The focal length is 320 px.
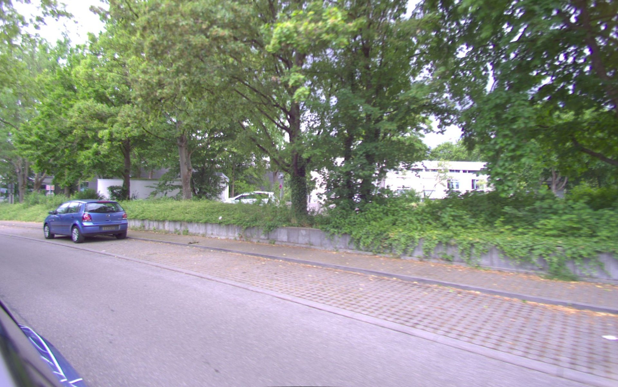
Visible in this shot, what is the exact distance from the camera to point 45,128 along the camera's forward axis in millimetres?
19931

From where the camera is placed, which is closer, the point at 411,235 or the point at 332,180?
the point at 411,235

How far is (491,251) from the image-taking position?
5935 millimetres

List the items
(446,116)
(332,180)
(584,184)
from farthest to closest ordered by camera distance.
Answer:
(584,184), (446,116), (332,180)

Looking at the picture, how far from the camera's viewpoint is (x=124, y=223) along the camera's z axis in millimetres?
11857

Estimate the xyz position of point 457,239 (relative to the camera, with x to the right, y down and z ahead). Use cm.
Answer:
(308, 91, 644)

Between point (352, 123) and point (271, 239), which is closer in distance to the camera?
point (352, 123)

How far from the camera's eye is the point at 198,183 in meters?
22.7

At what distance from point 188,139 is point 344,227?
15.3 metres

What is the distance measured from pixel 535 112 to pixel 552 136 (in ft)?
18.8

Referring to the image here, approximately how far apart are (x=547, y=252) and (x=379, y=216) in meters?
3.45

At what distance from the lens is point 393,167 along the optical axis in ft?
26.9

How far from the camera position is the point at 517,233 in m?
6.12

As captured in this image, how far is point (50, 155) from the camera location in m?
22.3

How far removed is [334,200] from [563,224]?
4.76m

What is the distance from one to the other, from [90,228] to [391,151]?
32.9 feet

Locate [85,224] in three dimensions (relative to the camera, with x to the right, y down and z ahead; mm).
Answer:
(-7343, 1042, 10767)

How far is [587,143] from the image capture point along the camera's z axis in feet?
34.2

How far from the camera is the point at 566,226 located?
18.2ft

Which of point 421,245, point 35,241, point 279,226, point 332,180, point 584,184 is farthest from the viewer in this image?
point 35,241

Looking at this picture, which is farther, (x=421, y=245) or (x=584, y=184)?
(x=584, y=184)

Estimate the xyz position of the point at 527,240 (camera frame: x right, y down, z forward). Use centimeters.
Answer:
(396, 82, 569)

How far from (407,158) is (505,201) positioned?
277 centimetres
